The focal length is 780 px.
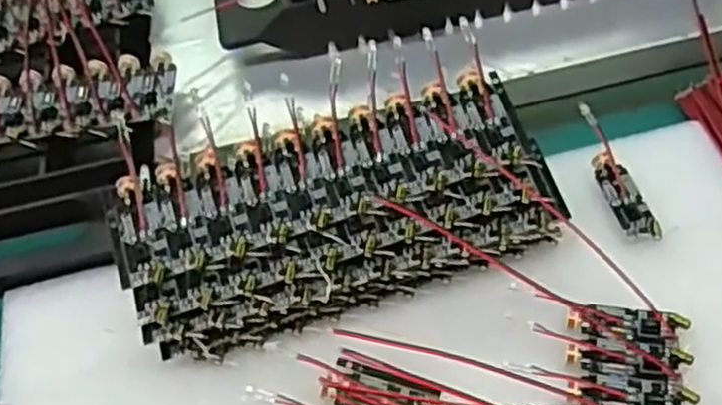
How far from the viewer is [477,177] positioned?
12.01 inches

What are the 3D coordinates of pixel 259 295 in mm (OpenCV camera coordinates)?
(-37, 35, 295)

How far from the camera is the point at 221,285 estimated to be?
29.6 cm

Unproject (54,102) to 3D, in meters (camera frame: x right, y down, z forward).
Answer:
(-0.140, -0.045, 0.375)

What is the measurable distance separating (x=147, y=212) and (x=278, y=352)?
74 mm

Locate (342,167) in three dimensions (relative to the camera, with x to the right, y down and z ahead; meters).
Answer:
(-0.006, -0.014, 0.311)

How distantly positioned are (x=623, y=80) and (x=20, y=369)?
11.92 inches

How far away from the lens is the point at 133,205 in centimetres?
31.1

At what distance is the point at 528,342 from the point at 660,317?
53mm

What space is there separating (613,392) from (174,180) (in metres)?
0.185

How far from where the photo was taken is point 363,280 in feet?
0.982

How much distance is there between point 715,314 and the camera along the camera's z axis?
291 mm

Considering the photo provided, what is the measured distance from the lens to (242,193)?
0.310 metres

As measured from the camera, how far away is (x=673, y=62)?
378mm

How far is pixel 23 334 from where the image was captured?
1.091ft

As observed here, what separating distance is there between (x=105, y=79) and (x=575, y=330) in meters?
0.244

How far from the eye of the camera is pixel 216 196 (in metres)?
0.311
